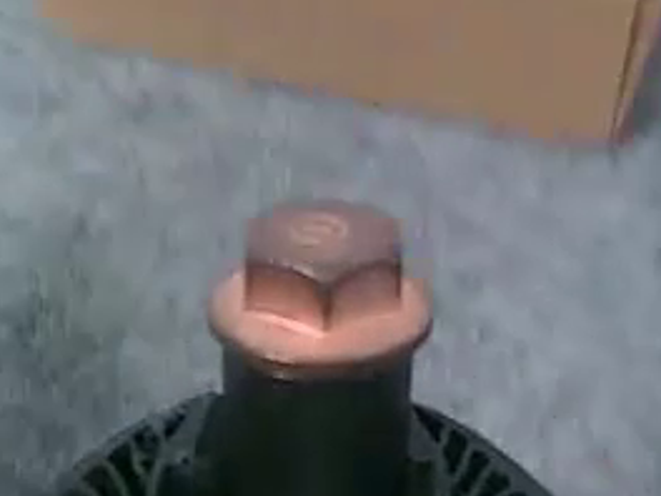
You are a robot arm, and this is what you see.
Query: What's the range from the camera to the spot at pixel (309,98)? [m]
Result: Roughly 0.348 metres.
Query: Give me the depth of the held bolt at (321,279). [m]
Result: Roughly 0.110 metres.
Query: What distance is the spot at pixel (211,159) from the camera at? [m]
Result: Roughly 0.337 metres.
Query: In three-dimensional space, how far apart are the held bolt at (321,279) and the spot at pixel (309,98)? [m]
Result: Roughly 0.243 metres.
Query: Find the distance between the spot at pixel (454,159) and the camera. [m]
Result: Roughly 0.331 metres.
Query: Between the spot at pixel (454,159) and the spot at pixel (211,159), how far is it? [m]
Result: Roughly 0.072 metres.
